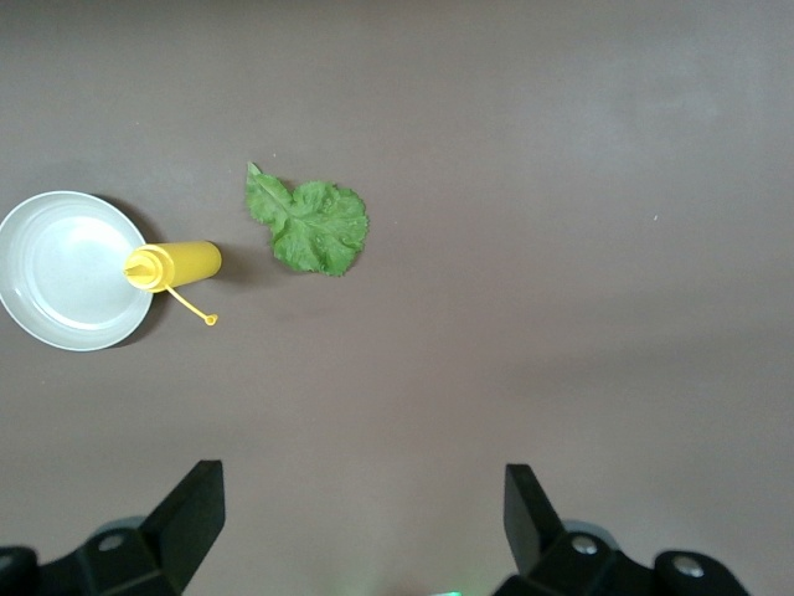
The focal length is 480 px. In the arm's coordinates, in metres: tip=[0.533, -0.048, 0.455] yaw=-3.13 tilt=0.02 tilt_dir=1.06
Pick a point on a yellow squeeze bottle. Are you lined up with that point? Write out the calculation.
Yellow squeeze bottle: pixel (155, 267)
Going straight down, the gripper lands at: (392, 298)
Gap right in the picture: about -0.223 m
Gap up in the picture: about 0.054 m
Picture right, in the arm's axes = (cos(yaw), sin(yaw)) = (cos(-3.13), sin(-3.13)) = (-1.000, -0.012)
Picture up, in the arm's axes = (-sin(yaw), cos(yaw)) = (0.012, -1.000)
Move = gap right * picture right + gap up * picture up = -0.223 * (-1.000, -0.012) + 0.054 * (0.012, -1.000) = (0.224, -0.051) m
New position = tip + move = (0.533, -0.048) + (0.224, -0.051) = (0.757, -0.099) m
Distance to move = sqrt(0.224^2 + (-0.051)^2) = 0.230 m
Lined up (within 0.02 m)? 0.230 >= 0.02, so no
